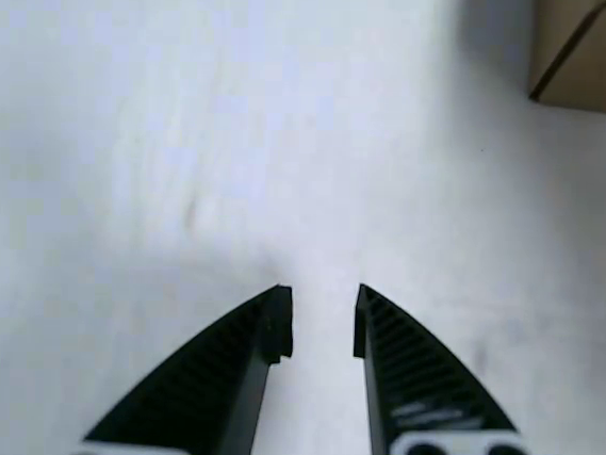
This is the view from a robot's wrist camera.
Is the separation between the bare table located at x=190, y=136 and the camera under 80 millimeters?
No.
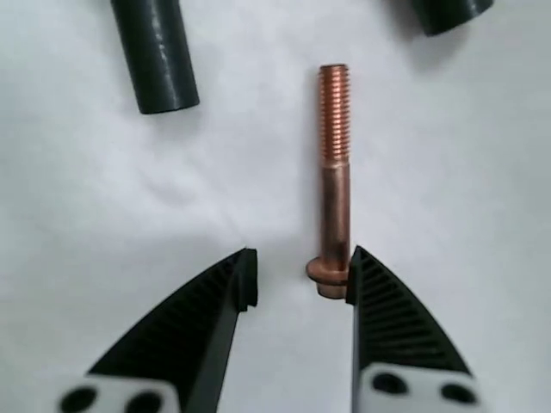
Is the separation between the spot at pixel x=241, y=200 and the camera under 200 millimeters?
Yes.
